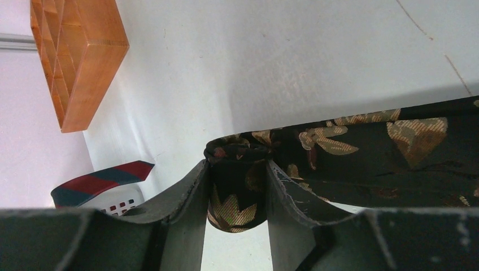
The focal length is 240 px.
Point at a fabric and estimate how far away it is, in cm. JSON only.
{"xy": [391, 158], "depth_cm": 10.9}
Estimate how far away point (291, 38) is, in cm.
14.8
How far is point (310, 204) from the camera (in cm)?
7.9
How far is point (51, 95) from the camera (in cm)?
52.4
